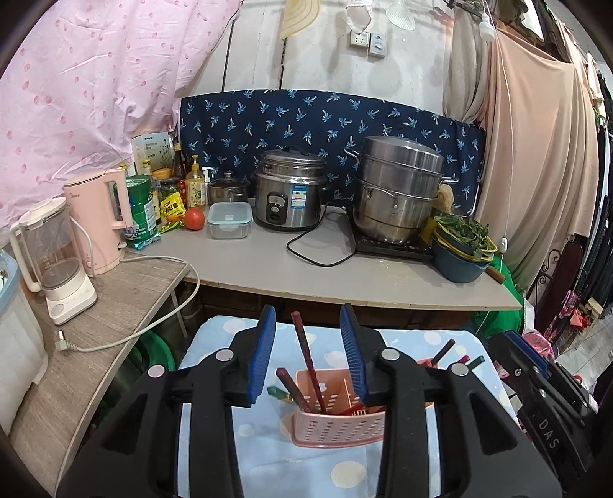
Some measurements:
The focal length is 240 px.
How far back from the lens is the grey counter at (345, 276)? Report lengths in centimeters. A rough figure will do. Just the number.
61

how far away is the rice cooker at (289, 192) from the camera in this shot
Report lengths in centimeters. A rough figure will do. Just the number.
72

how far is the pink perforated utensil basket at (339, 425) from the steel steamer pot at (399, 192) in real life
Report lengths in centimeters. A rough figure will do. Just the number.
60

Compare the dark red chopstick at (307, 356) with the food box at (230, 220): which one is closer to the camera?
dark red chopstick

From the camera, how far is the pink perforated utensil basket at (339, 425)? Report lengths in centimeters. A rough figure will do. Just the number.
21

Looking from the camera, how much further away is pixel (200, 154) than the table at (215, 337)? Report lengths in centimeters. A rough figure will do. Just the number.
54

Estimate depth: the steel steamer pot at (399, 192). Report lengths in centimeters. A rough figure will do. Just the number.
63

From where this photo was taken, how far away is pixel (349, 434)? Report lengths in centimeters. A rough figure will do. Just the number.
23

